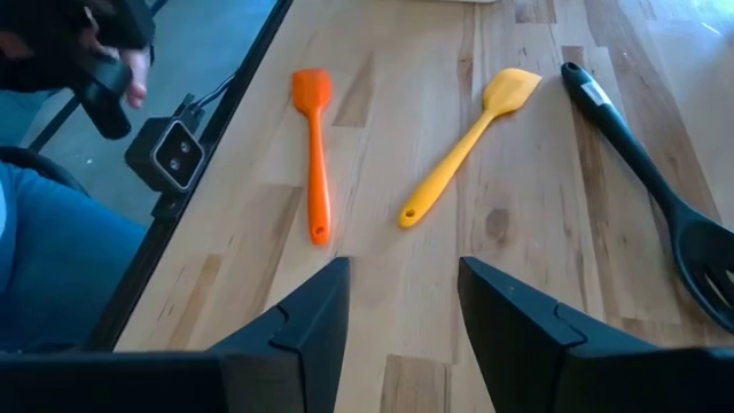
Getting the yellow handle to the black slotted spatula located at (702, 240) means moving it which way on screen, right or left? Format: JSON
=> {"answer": "right"}
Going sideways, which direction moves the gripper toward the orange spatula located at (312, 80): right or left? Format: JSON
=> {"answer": "left"}
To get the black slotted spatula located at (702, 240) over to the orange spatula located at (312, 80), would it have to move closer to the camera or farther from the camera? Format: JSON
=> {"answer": "farther"}
